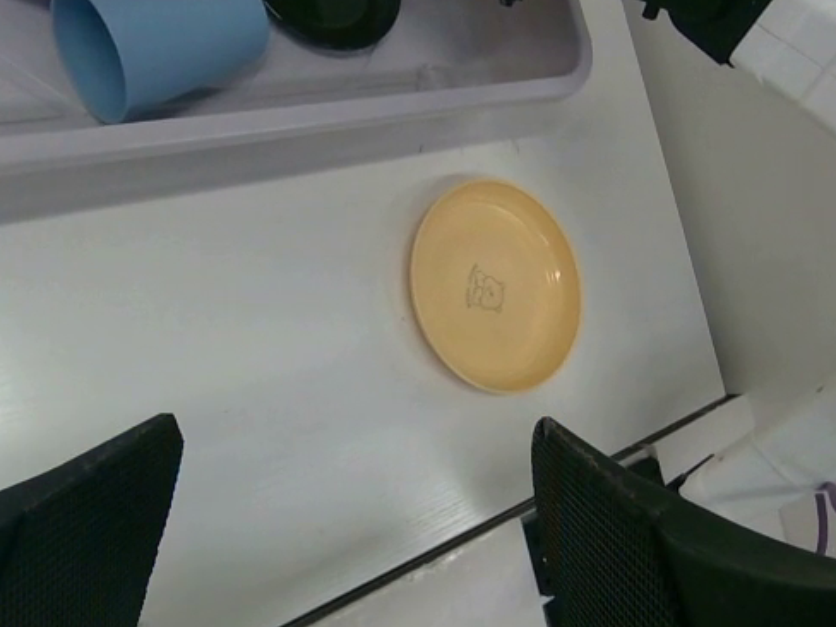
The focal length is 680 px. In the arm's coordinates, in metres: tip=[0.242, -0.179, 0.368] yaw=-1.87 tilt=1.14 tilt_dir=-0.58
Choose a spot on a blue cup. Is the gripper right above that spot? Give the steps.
Blue cup: at (144, 43)
Spot straight below the gripper: (98, 453)
Error right in the picture ≈ -0.005 m, ignoring height (the point only appears right of the landing spot because of the viewpoint)
Error up in the picture ≈ 0.252 m
Picture right, in the arm's axes = (cos(yaw), sin(yaw)) = (cos(-1.87), sin(-1.87)) = (-0.295, -0.956)
Picture up, in the arm's axes = (-sin(yaw), cos(yaw)) = (0.956, -0.295)
Move = error right * picture right + error up * picture up = -0.005 * (-0.295, -0.956) + 0.252 * (0.956, -0.295) = (0.242, -0.070) m
Target = tip + move = (0.242, -0.179) + (0.242, -0.070) = (0.484, -0.249) m
Length of the move = sqrt(0.242^2 + (-0.070)^2) = 0.252 m
Lined up (within 0.02 m)? 0.252 >= 0.02, so no
